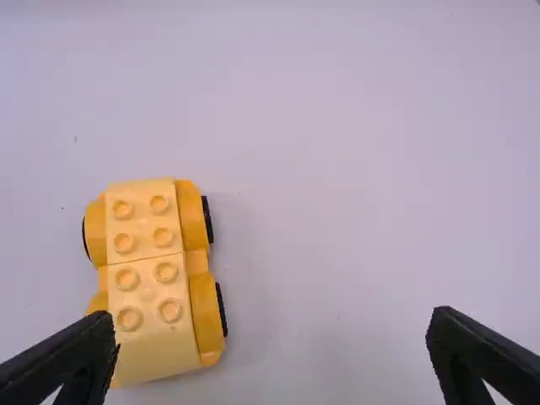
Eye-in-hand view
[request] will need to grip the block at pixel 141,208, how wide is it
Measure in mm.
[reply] Approx. 32 millimetres.
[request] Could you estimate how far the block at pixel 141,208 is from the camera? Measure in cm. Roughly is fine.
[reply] Approx. 15 centimetres.
